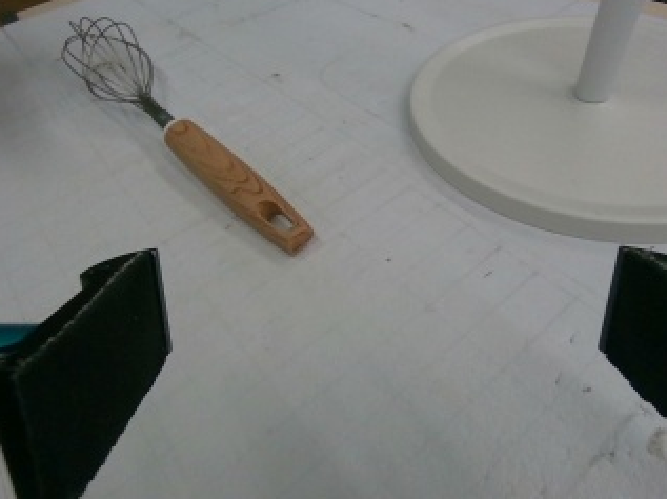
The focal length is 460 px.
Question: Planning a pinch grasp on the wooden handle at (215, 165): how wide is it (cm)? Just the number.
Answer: 2.1

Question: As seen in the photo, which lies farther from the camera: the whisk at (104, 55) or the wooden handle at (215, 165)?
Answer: whisk

